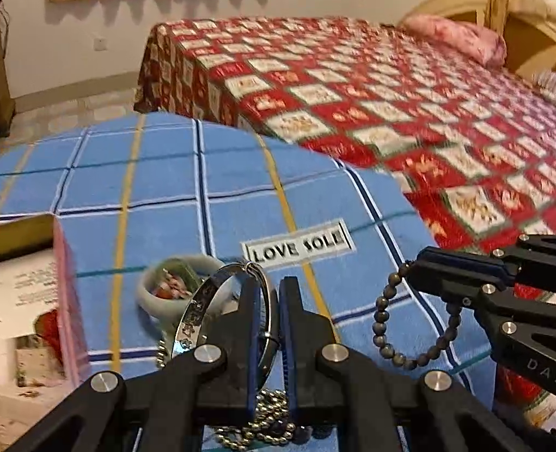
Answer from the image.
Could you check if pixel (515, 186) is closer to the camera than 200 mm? no
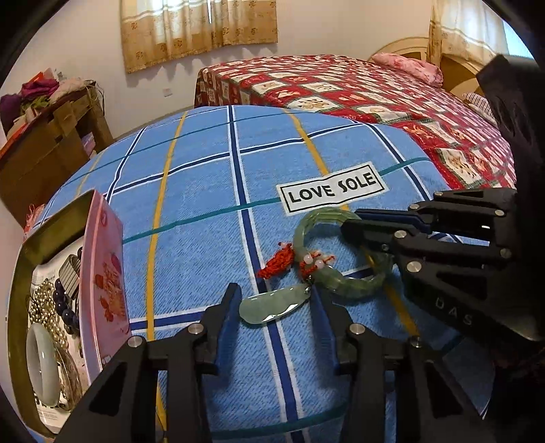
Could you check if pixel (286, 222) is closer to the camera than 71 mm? no
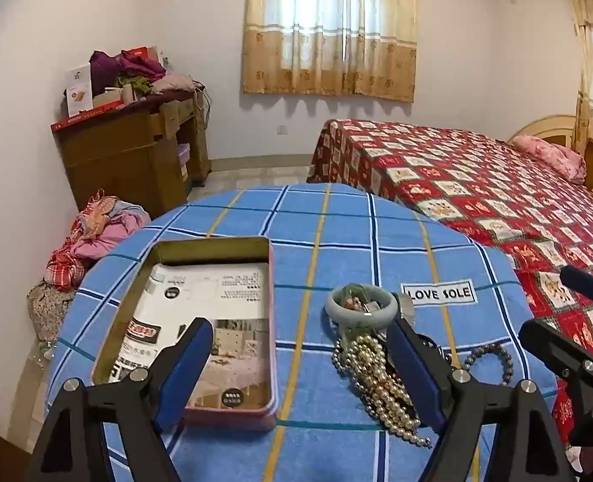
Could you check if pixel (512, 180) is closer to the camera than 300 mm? no
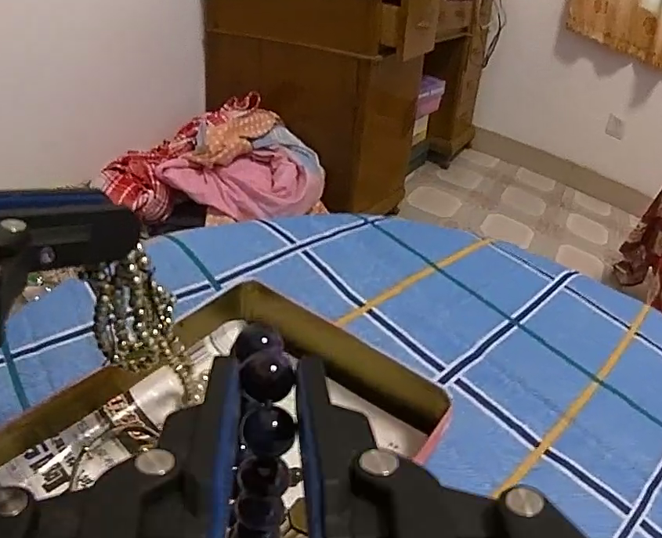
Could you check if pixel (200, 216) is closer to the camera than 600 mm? no
